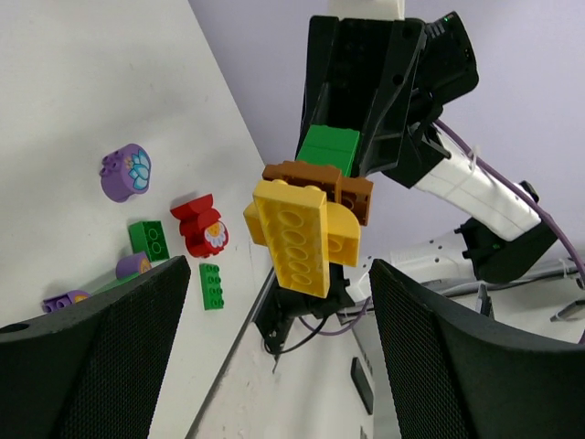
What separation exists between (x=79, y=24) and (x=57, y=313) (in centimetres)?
46.5

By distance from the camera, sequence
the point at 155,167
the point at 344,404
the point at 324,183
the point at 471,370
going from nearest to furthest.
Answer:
1. the point at 471,370
2. the point at 324,183
3. the point at 155,167
4. the point at 344,404

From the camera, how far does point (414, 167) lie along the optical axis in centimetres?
38.3

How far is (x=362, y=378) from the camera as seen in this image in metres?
1.002

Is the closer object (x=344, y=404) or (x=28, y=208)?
(x=28, y=208)

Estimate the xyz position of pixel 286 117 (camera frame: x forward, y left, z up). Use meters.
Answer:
(0.798, 0.010, 0.233)

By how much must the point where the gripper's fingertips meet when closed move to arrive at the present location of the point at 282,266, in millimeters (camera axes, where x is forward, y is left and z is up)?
(64, -1, -9)

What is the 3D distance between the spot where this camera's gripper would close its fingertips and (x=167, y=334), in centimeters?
5.0

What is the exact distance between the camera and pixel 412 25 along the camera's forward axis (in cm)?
24.1

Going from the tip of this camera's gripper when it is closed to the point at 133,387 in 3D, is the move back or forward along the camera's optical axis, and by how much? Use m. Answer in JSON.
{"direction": "back", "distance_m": 0.047}

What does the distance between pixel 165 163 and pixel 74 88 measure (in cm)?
14.2

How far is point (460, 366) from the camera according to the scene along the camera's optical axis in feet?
0.232

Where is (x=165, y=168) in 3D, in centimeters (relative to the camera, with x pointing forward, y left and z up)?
(49.4, 17.3, 7.3)

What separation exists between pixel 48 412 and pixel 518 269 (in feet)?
1.837

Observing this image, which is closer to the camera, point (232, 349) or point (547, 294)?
point (232, 349)

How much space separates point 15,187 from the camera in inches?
11.87

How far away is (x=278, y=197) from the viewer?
0.524 ft

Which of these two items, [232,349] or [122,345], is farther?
[232,349]

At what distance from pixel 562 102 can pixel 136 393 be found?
84.2cm

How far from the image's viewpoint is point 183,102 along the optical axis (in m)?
0.582

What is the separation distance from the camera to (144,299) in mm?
109

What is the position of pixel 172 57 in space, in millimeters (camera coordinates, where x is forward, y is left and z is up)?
(591, 198, 274)

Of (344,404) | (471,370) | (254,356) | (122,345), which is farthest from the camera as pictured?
(344,404)

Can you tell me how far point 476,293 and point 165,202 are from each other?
73.1 cm

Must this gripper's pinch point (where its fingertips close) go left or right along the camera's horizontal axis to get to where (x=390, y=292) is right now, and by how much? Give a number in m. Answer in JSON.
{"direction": "right", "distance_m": 0.039}

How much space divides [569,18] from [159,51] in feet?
2.279

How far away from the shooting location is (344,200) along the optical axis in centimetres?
19.9
